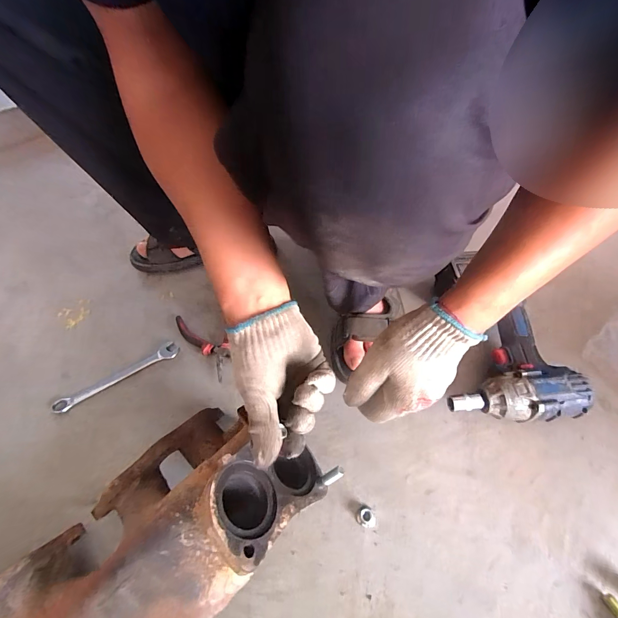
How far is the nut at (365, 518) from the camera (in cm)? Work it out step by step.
Edge pixels: (366, 505), (366, 528)
Physical span parallel to the image plane ≈ 2.6 cm
Apparent span = 528 - 505 = 23 px
Focal length ≈ 310 px
Depth = focal length · physical span / apparent span = 310 · 2.6 / 23 = 35.0 cm
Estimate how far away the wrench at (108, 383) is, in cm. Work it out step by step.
Edge pixels: (51, 410), (178, 346)
Physical span parallel to the image plane ≈ 21.8 cm
Apparent span = √((178 - 51)² + (410 - 346)²) = 142 px
Depth = focal length · physical span / apparent span = 310 · 21.8 / 142 = 47.6 cm
